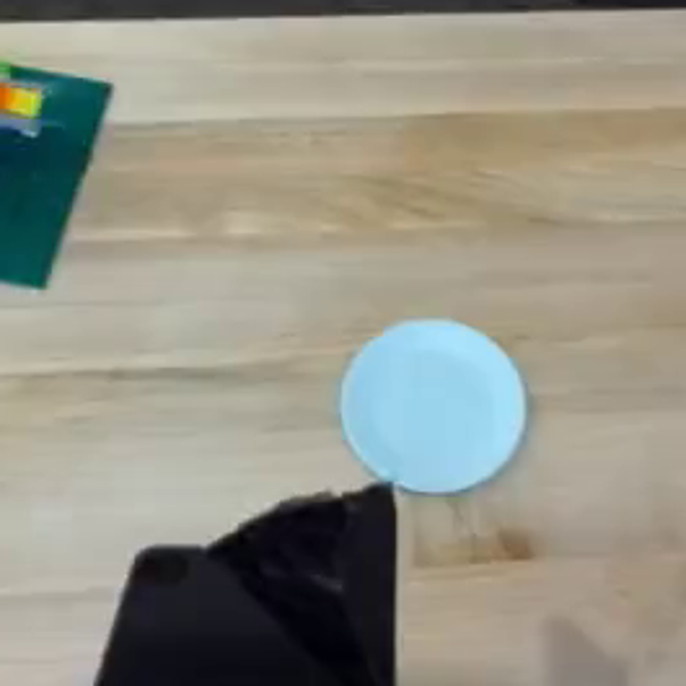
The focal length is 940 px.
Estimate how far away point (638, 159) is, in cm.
65.9
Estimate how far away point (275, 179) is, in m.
0.640
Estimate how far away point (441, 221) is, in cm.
63.6
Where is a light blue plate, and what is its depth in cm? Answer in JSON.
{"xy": [431, 387], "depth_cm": 59.3}
